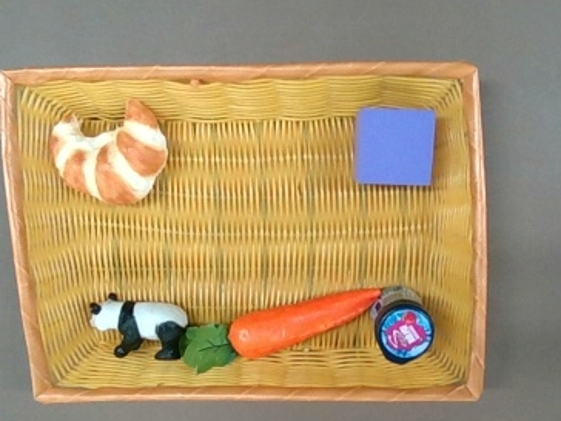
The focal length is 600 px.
Q: camera to the spot at pixel (390, 410) longer than camera to the spot at pixel (475, 148)? Answer yes or no.
A: Yes
Q: camera to the spot at pixel (230, 384) distance pls
A: Measured from the camera, the spot at pixel (230, 384) is 519 millimeters away.
Q: Range to the spot at pixel (120, 306)?
A: In this image, the depth of the spot at pixel (120, 306) is roughly 555 millimeters.
Q: How far is the spot at pixel (230, 384) located from the spot at pixel (120, 306)?
A: A straight line from the spot at pixel (230, 384) to the spot at pixel (120, 306) would be 127 millimeters long.
Q: Measure how far the spot at pixel (475, 148) and the spot at pixel (296, 327) are from each other.
A: The spot at pixel (475, 148) and the spot at pixel (296, 327) sit about 218 millimeters from each other.
Q: Estimate the camera's range to the spot at pixel (130, 14).
A: The camera is separated from the spot at pixel (130, 14) by 571 millimeters.
Q: Range to the spot at pixel (113, 96)?
A: The distance between the lens and the spot at pixel (113, 96) is 536 millimeters.
Q: In this picture, how far from the camera is the spot at pixel (296, 327)?
A: Looking through the camera, the spot at pixel (296, 327) is about 533 millimeters away.
